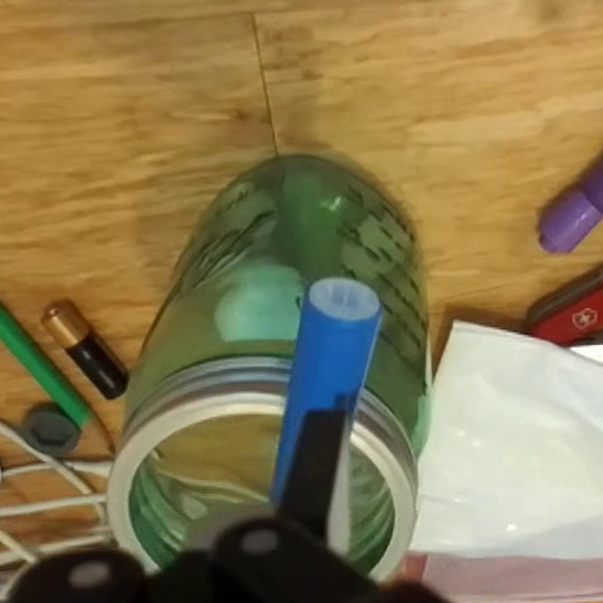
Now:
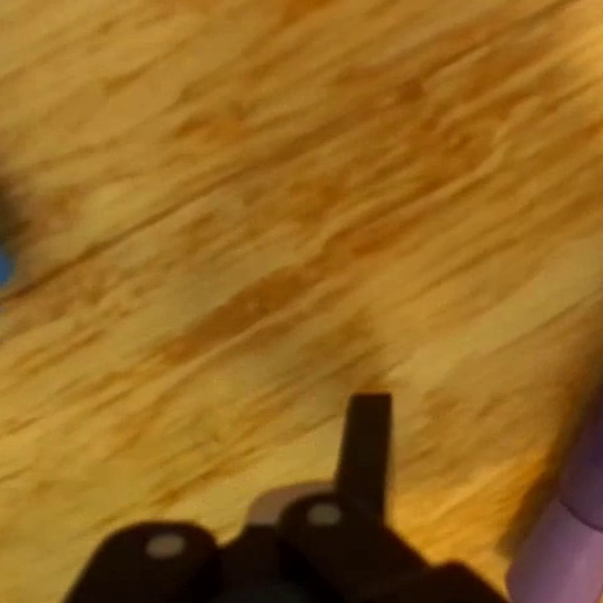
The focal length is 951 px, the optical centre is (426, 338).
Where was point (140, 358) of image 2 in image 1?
[445, 49]
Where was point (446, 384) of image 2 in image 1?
[556, 118]
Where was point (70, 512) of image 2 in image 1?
[377, 106]
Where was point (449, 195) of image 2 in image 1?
[596, 34]
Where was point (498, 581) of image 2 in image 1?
[530, 230]
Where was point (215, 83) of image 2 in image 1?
out of view
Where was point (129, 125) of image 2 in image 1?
out of view
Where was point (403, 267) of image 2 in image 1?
[564, 57]
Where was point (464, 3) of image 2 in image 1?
out of view
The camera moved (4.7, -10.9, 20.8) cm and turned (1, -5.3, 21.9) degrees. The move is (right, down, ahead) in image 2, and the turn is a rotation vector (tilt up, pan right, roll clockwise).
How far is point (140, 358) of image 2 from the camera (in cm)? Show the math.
Match in image 1: (445, 49)
Lens distortion: small
Without the rotation = (445, 49) rotated by (-1, 5.3, -21.9) degrees = (425, 64)
Shift in y = 64 - 358 = -294 px
Pixels from centre = 64 - 338 = -274 px
Depth = (focal length * move down - pixels from centre * move ahead) / shift = (951 * (-10.9) - (-274) * 20.8) / (-294) = (-10365.9 - (-5699.2)) / (-294) = -4666.7 / (-294) = 15.9 cm
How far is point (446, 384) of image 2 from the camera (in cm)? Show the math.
Match in image 1: (556, 118)
Lens distortion: small
Without the rotation = (556, 118) rotated by (-1, 5.3, -21.9) degrees = (554, 83)
Shift in y = 83 - 384 = -301 px
Pixels from centre = 83 - 338 = -255 px
Depth = (focal length * move down - pixels from centre * move ahead) / shift = (951 * (-10.9) - (-255) * 20.8) / (-301) = (-10365.9 - (-5304)) / (-301) = -5061.9 / (-301) = 16.8 cm
